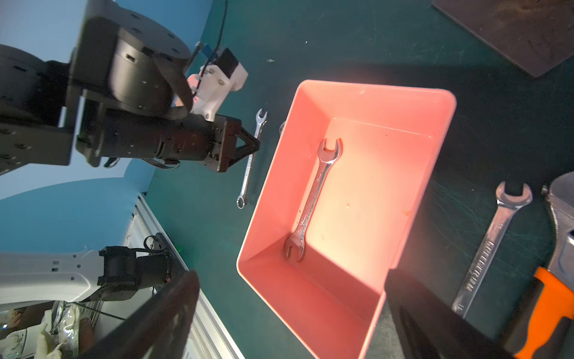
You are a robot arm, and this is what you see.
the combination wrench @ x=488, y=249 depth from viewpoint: 18.4 centimeters
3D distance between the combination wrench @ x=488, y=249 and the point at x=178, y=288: 25.2 centimeters
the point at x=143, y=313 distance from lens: 6.7 centimeters
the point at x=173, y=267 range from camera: 46.8 centimeters
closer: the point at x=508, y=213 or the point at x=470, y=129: the point at x=508, y=213
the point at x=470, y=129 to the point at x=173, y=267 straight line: 57.8 centimeters
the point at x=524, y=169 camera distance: 18.2 centimeters
